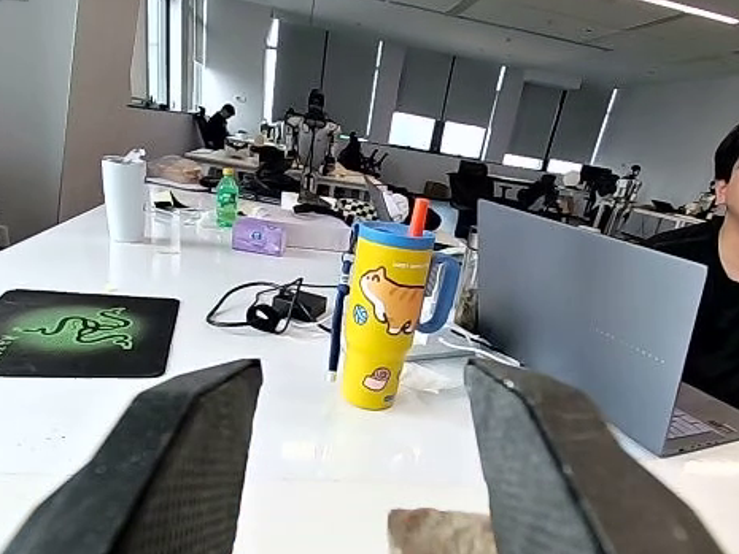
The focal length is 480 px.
Depth estimate for the surface at <119, 196>, please. A rough figure will do. Answer: 41 inches
Need the closer of the surface at <166, 372> and the surface at <197, 224> to the camera. Answer: the surface at <166, 372>
Find the depth of the surface at <61, 234>. A rough figure will do. Answer: 40 inches
how far behind the surface at <663, 343>, depth-wise, is the surface at <53, 310>? A rough figure will do. Answer: 6 inches
What's the distance from my viewpoint to the surface at <69, 237>? A rough figure will do. Answer: 40 inches
How far is the surface at <663, 343> away from the surface at <197, 224>? A rough figure will do. Answer: 44 inches
